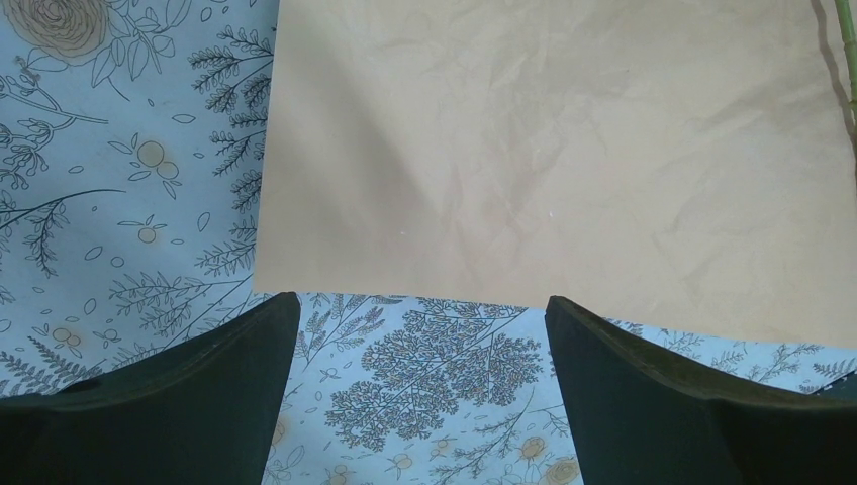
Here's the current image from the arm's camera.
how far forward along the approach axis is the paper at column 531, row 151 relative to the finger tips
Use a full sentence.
The paper at column 531, row 151 lies ahead of the gripper tips, along the gripper axis, by 10.5 cm.
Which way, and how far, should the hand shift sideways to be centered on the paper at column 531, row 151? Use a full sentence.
To be in line with the paper at column 531, row 151, the fingertips should slide 5.5 cm right.
